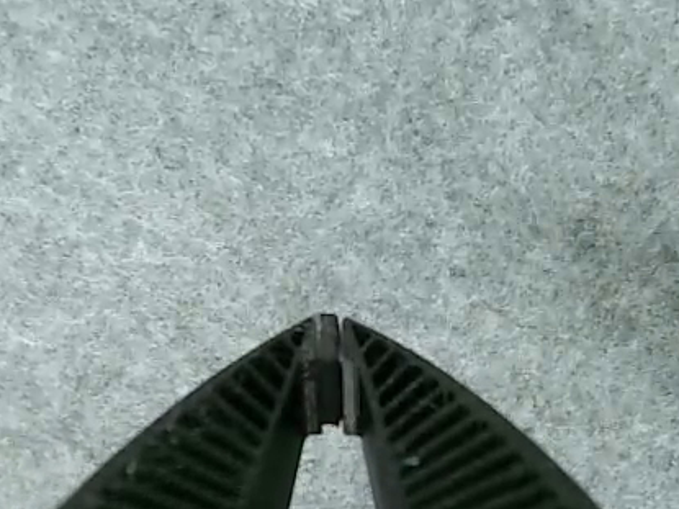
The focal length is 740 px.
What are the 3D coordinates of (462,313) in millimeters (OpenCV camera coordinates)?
(33, 16, 202)

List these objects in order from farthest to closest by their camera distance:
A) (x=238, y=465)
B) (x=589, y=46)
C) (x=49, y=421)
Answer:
(x=49, y=421)
(x=589, y=46)
(x=238, y=465)

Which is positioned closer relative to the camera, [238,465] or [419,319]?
[238,465]

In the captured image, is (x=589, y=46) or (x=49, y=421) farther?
(x=49, y=421)

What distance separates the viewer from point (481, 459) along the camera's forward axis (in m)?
0.096

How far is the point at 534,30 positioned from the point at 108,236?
12.8 cm

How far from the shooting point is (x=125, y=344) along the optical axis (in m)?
0.220

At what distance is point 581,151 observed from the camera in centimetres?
18.7

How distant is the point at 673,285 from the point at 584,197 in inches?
1.29

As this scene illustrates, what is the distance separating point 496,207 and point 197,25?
3.62 inches

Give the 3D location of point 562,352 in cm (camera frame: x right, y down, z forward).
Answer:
(6.0, 2.6, 20.0)

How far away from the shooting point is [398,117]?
0.630 ft

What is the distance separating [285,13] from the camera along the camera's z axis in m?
0.190

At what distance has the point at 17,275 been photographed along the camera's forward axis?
0.721 ft

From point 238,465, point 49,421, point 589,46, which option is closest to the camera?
point 238,465

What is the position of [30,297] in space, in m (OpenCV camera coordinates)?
(-0.089, 0.012, 0.221)

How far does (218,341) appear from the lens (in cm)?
21.5

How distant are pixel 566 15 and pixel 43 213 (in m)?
0.151

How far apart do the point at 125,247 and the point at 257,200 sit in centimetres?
4.1

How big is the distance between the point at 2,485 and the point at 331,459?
10.3 centimetres

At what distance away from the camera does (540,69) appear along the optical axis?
18.4 centimetres

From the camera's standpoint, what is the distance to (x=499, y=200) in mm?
193
